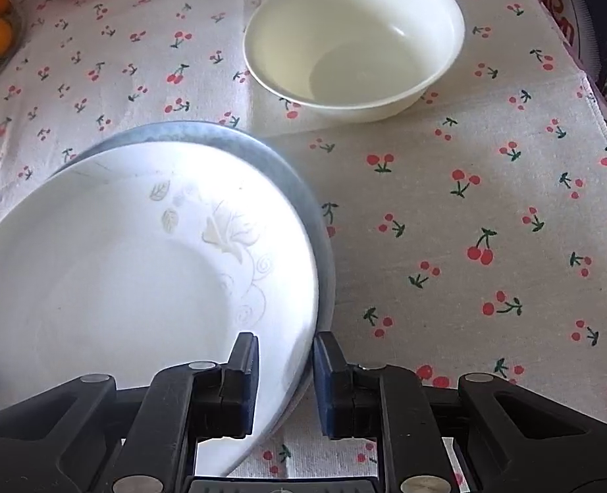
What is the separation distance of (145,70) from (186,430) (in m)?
0.301

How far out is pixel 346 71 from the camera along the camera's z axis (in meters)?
0.275

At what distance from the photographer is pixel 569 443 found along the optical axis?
64 millimetres

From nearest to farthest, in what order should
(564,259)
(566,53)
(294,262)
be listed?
(294,262) < (564,259) < (566,53)

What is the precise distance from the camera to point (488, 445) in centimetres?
7.0

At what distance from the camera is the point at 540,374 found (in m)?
0.187

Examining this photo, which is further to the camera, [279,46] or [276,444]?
[279,46]

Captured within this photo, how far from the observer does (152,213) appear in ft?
0.669

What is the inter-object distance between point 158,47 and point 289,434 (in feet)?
0.897

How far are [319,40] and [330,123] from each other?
0.059 meters

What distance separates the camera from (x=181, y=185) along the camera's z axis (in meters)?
0.198

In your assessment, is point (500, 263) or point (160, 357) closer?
point (160, 357)

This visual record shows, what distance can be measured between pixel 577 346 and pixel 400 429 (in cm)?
15.6

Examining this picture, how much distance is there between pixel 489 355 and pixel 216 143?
14.7 cm

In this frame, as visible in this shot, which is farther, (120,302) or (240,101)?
(240,101)

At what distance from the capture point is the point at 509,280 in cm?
20.8

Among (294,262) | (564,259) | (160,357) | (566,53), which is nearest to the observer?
(294,262)

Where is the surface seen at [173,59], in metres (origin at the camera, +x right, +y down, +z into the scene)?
(-0.089, -0.129, 0.313)

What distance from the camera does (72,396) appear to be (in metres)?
0.082

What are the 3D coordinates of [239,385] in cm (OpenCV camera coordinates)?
(-1.3, 2.9, 9.8)

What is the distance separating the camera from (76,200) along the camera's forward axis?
20.4 centimetres

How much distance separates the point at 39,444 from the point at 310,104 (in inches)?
7.06

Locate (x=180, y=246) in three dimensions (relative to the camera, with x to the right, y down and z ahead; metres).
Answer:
(-0.051, 0.000, 0.200)
